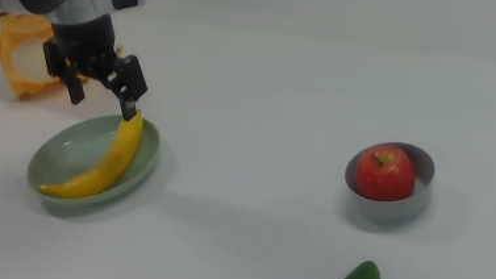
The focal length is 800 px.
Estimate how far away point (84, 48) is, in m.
1.03
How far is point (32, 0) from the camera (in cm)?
87.6
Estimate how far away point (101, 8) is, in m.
1.00
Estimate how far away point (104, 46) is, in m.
1.05
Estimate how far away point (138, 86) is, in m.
1.08
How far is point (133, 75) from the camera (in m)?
1.06
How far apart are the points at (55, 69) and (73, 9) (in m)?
0.16
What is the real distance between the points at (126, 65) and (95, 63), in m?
0.05
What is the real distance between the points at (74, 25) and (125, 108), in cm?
14.2
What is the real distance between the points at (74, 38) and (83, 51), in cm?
2.2
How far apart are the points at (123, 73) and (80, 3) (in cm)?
11.2
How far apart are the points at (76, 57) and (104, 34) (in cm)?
4.6
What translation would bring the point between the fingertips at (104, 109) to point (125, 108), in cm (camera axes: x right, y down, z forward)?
3.9, -0.3, -3.8
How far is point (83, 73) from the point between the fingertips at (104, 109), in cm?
7.1
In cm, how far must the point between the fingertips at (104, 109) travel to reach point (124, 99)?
7.2
